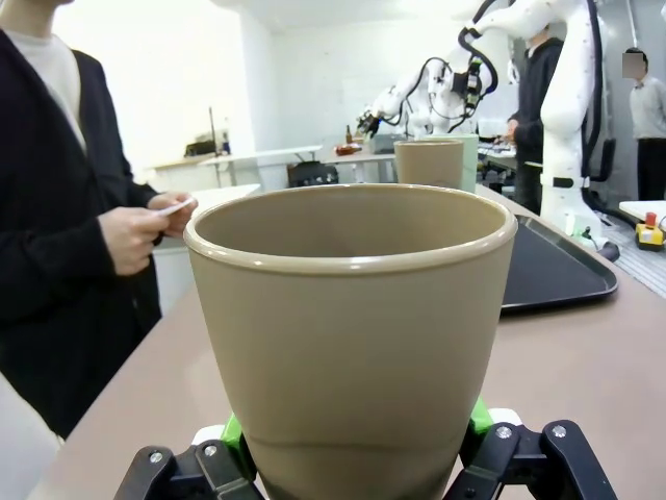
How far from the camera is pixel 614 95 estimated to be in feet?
9.240

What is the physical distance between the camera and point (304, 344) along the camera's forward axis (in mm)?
67

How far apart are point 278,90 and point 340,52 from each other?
104.9 cm

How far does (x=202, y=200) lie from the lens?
4.094 ft

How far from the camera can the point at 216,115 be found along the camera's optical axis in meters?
4.306

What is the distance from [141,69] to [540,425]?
16.556 ft

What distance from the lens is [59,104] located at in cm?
42.0

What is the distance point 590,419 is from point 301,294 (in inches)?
10.12

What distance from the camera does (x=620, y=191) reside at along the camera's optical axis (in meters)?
3.018

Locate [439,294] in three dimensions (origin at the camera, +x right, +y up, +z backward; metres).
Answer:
(0.019, -0.007, -0.066)

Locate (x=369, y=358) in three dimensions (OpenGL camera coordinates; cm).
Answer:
(0.7, -1.9, -6.8)

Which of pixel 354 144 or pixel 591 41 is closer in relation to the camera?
pixel 591 41

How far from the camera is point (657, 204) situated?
94.4cm

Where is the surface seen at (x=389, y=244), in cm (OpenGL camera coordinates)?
(2.0, 0.4, -12.8)

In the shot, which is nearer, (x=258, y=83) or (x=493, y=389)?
(x=493, y=389)

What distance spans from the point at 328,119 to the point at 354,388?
5593 mm

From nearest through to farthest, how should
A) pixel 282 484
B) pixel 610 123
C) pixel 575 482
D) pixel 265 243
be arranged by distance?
pixel 575 482, pixel 282 484, pixel 265 243, pixel 610 123

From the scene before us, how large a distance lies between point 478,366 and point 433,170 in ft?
1.212

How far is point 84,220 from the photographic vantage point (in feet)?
1.496

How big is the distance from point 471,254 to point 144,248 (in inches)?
18.29

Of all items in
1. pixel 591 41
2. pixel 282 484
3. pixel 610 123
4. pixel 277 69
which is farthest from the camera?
pixel 277 69

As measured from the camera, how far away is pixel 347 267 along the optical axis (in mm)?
62

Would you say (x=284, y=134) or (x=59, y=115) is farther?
(x=284, y=134)
